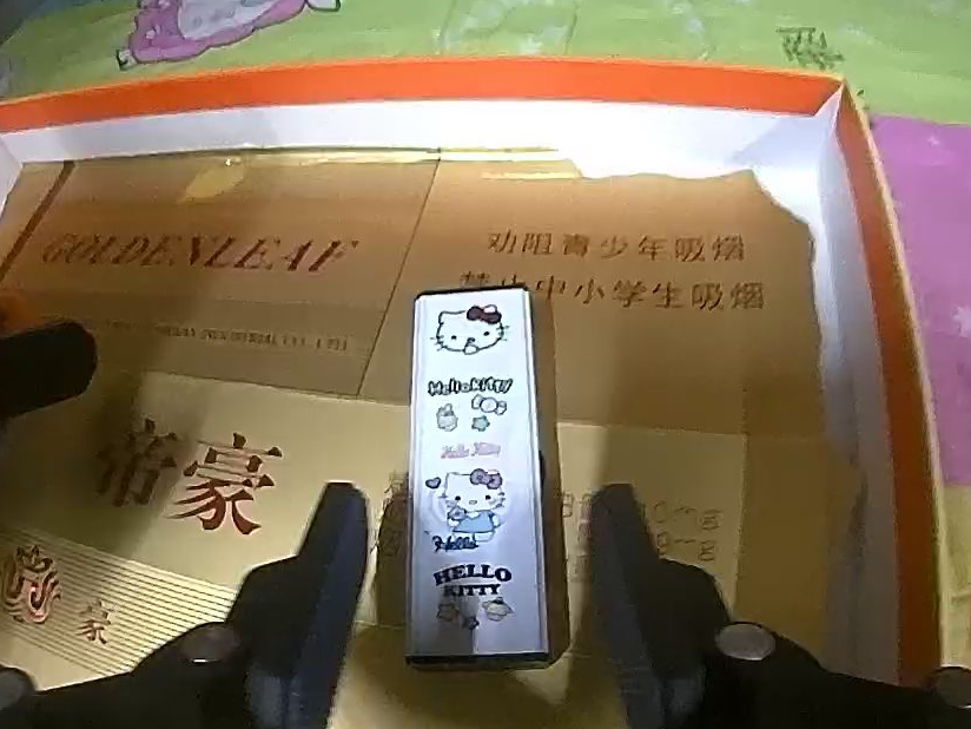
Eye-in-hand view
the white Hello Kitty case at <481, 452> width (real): 0.03 metres.
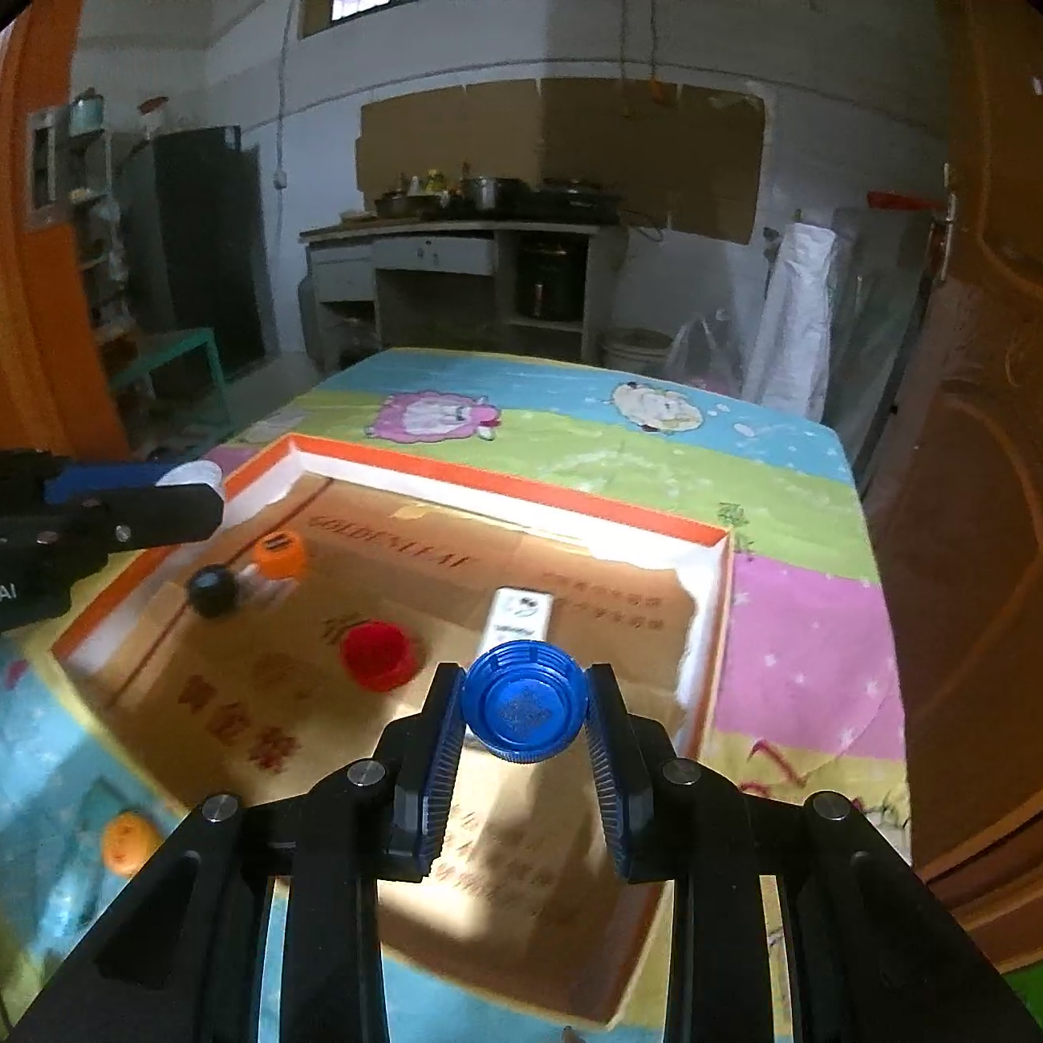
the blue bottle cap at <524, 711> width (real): 0.03 metres.
